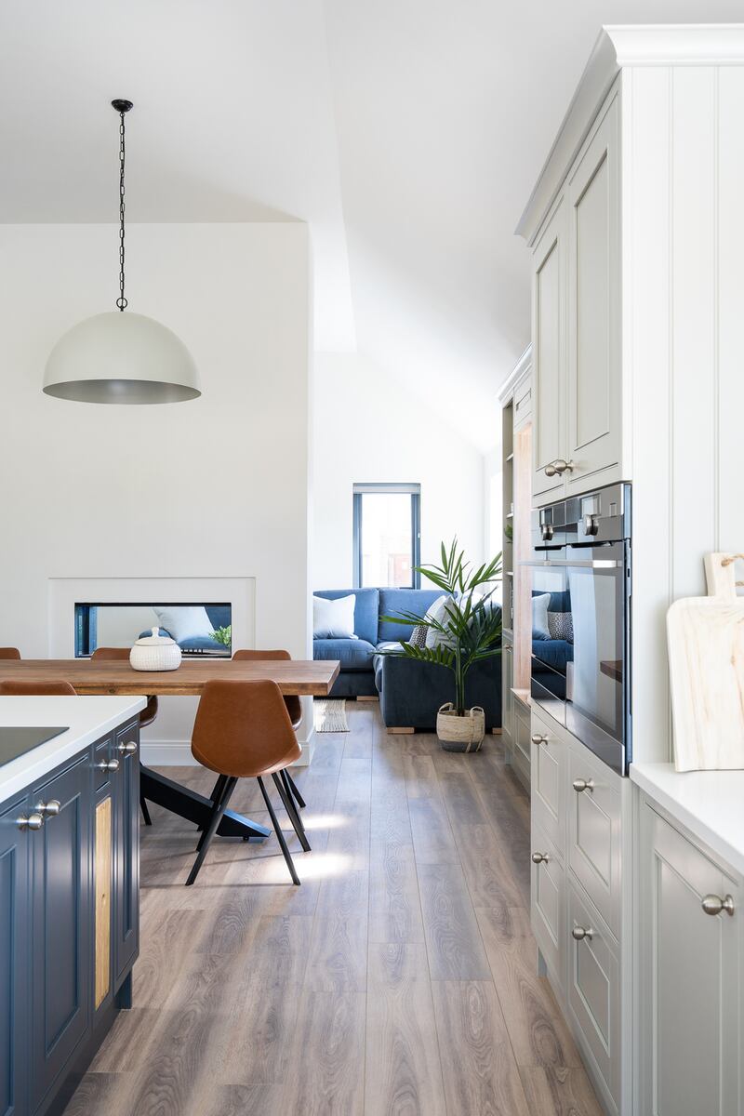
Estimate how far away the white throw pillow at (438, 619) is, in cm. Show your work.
Endpoints: (438, 598), (434, 649)
Physical span ≈ 35.1 cm
Apparent span = sqrt((438 - 434)^2 + (649 - 598)^2) = 51 px
Focal length ≈ 840 px
Distance = focal length * physical span / apparent span = 840 * 35.1 / 51 = 578.1 cm
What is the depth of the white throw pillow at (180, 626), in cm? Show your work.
Endpoints: (158, 625), (212, 625)
Physical span ≈ 31.7 cm
Apparent span = 212 - 158 = 54 px
Distance = focal length * physical span / apparent span = 840 * 31.7 / 54 = 493.1 cm
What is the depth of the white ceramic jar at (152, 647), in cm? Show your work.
Endpoints: (129, 655), (181, 655)
Physical span ≈ 22.0 cm
Apparent span = 181 - 129 = 52 px
Distance = focal length * physical span / apparent span = 840 * 22.0 / 52 = 355.4 cm
